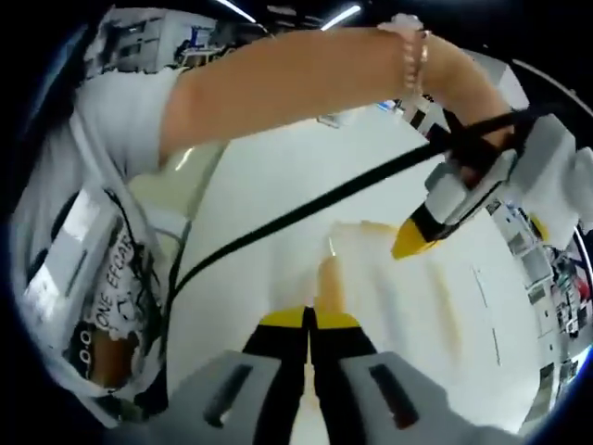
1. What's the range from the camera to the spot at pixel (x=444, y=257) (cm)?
31.0 cm, roughly.
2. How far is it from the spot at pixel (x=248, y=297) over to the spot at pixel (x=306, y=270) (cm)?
7.2 cm or so.
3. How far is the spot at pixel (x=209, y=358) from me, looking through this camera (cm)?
12.5 cm, roughly.
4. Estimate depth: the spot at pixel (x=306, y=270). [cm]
Estimated at 21.6 cm.
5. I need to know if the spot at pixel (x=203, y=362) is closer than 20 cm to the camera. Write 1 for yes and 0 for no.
1
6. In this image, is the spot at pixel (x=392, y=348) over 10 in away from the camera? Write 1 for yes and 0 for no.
0
